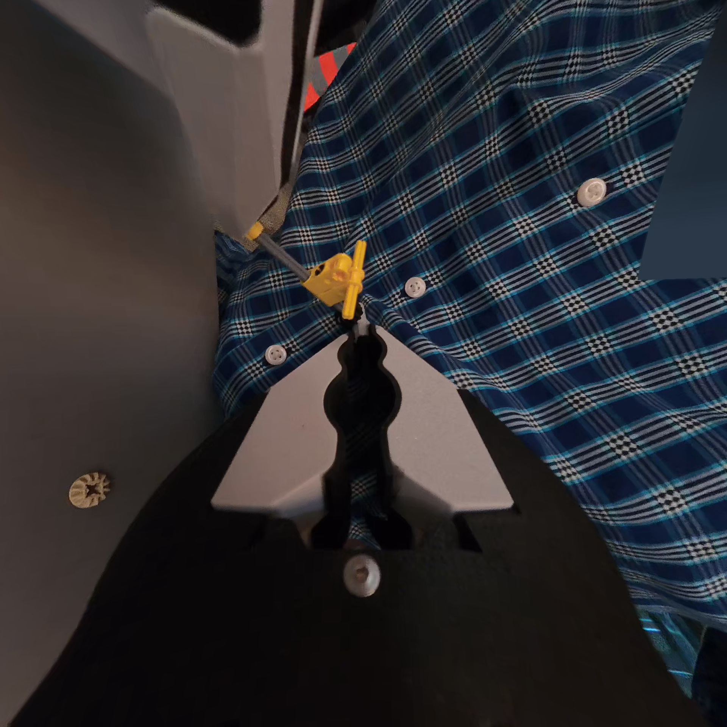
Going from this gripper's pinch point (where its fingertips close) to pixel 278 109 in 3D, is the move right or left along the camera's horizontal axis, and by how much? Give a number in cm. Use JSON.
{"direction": "left", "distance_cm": 1.6}

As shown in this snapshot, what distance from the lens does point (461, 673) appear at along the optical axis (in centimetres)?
4.0

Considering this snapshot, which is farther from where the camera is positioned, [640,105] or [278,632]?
[640,105]

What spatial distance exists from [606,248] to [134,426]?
21.8 cm

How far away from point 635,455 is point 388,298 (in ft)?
0.39

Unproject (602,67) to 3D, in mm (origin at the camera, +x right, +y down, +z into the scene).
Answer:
(102, -127, 130)

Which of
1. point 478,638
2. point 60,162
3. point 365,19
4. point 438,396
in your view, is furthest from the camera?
point 365,19

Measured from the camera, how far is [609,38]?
130 millimetres

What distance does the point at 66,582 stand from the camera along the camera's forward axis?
0.11 m

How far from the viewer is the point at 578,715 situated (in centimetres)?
3.7

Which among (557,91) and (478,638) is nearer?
(478,638)

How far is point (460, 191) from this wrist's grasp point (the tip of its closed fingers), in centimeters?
8.0

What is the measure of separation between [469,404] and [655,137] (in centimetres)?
12.9

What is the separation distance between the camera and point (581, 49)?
0.13 m

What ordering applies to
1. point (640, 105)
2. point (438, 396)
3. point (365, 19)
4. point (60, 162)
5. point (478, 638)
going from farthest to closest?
point (365, 19), point (60, 162), point (640, 105), point (438, 396), point (478, 638)

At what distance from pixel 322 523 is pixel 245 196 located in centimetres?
14.3

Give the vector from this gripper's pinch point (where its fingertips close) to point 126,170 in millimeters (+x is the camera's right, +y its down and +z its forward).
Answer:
(-128, -88, 12)

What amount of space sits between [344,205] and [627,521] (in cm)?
19.3

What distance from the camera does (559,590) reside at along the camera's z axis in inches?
1.99

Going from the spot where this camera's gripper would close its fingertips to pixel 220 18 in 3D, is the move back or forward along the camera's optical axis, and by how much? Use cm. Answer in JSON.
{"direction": "back", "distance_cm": 11.1}

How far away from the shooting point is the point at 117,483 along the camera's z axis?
0.13m

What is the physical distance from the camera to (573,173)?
4.98 inches

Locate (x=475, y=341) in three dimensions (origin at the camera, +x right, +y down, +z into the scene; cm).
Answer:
(5.2, -1.0, 14.2)

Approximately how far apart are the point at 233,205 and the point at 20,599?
0.14m

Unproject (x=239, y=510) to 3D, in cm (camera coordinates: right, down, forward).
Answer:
(-2.5, 3.0, 6.2)

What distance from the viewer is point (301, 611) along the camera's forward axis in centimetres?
4.5

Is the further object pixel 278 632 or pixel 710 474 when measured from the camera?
pixel 710 474
